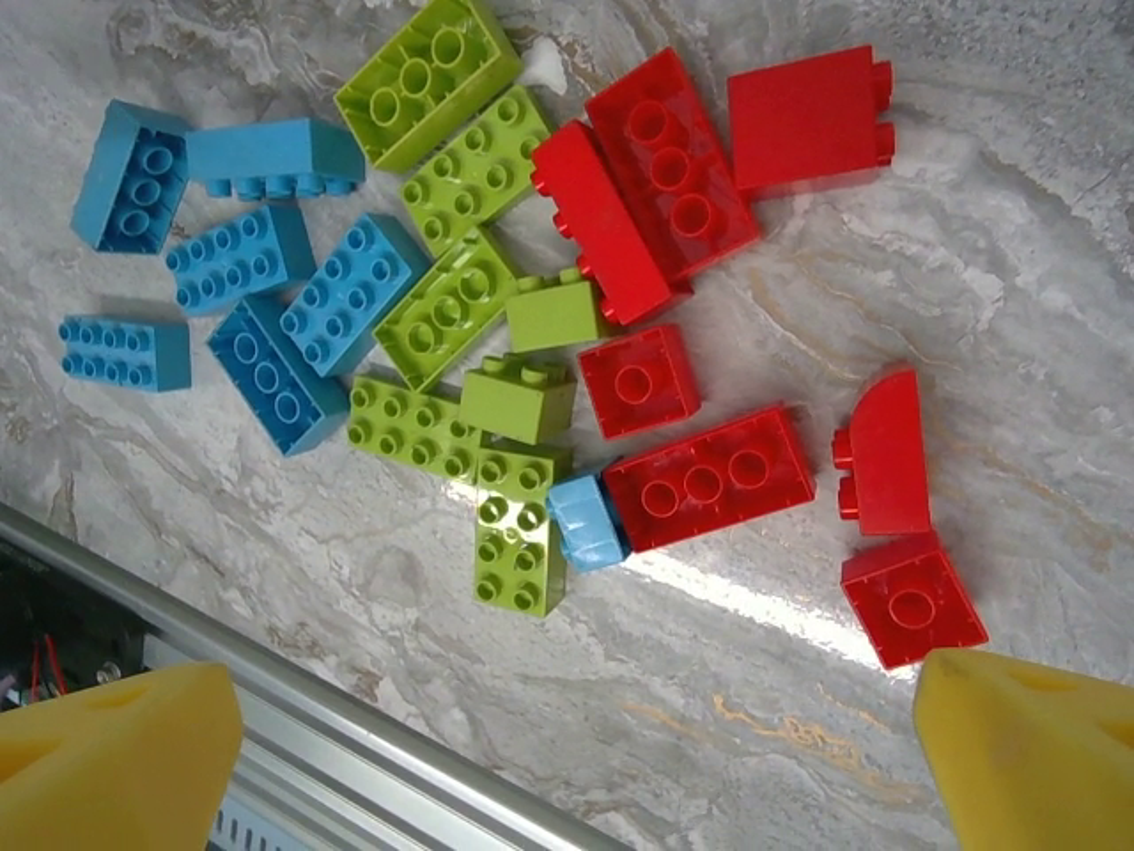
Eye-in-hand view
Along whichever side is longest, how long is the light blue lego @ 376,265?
3 inches.
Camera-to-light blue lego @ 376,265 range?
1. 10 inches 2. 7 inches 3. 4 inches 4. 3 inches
1
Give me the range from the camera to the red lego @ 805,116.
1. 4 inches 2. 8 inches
2
